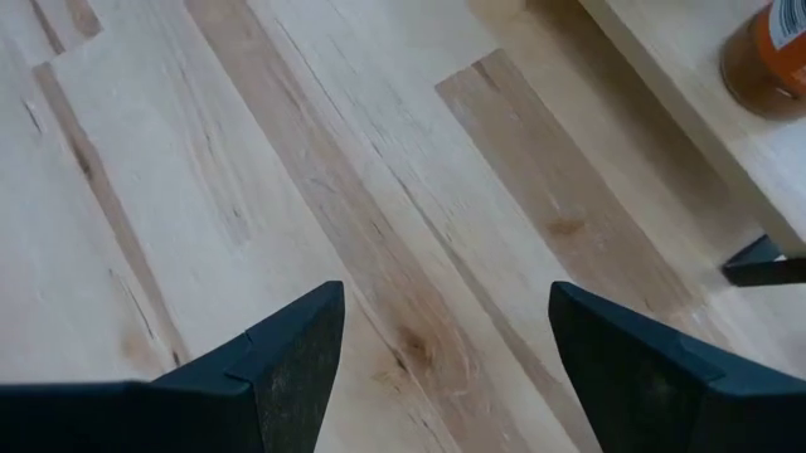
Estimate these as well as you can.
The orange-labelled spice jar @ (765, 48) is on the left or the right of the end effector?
right
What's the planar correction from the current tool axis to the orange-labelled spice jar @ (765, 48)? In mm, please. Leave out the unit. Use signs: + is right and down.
116, -65
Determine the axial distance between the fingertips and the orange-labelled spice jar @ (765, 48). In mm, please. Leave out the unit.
63
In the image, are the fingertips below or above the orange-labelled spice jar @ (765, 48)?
below
